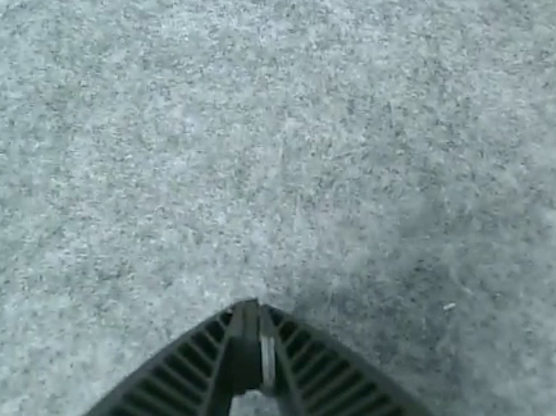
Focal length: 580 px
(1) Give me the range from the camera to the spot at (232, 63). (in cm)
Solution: ~20.6 centimeters
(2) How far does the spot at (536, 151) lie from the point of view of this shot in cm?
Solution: ~19.3 centimeters
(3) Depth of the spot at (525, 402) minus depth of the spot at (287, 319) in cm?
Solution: ~3.7 centimeters
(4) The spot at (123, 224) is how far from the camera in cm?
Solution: ~17.8 centimeters
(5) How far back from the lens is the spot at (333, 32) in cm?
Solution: ~21.3 centimeters
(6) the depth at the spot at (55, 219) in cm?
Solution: ~17.8 centimeters
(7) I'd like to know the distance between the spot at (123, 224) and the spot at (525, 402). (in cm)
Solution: ~12.8 centimeters
